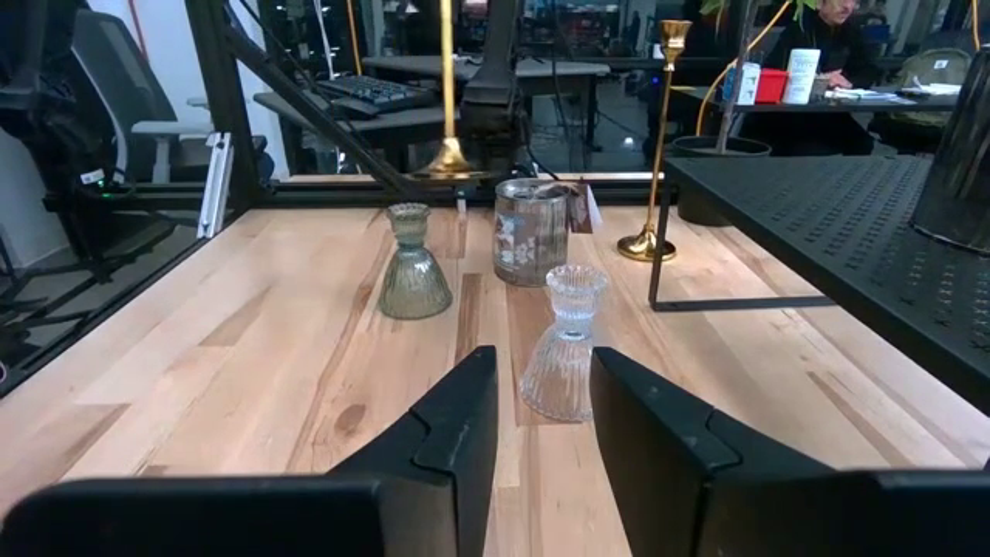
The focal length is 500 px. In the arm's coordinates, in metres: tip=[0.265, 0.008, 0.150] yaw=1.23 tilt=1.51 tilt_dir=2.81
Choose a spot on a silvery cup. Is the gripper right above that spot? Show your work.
Silvery cup: at (531, 232)
Where the gripper would land: below the picture
Offset right in the picture ≈ 0.013 m
Offset up in the picture ≈ 0.371 m
Picture right, in the arm's axes = (cos(yaw), sin(yaw)) = (cos(1.23), sin(1.23)) = (0.334, 0.942)
Picture up, in the arm's axes = (-sin(yaw), cos(yaw)) = (-0.942, 0.334)
Move = offset right × picture right + offset up × picture up = 0.013 × (0.334, 0.942) + 0.371 × (-0.942, 0.334) = (-0.345, 0.136) m
New position = tip + move = (0.265, 0.008) + (-0.345, 0.136) = (-0.080, 0.144) m
Length of the move = √((-0.345)² + 0.136²) = 0.371 m
Lined up (within 0.02 m)? 0.371 ≥ 0.02, so no
